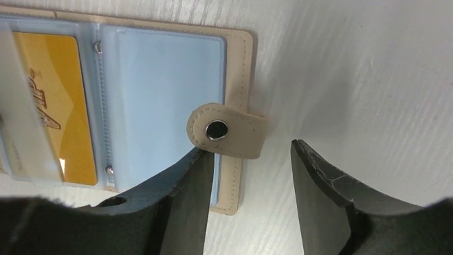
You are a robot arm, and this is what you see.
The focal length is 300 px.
Prompt: In a per-half count of items, which half's total, right or left, does the gold card @ x=49, y=51 not add to?
Response: right

Prompt: Is the strip of image to the left of the gold card @ x=49, y=51 wider than the strip to its right?
Response: no

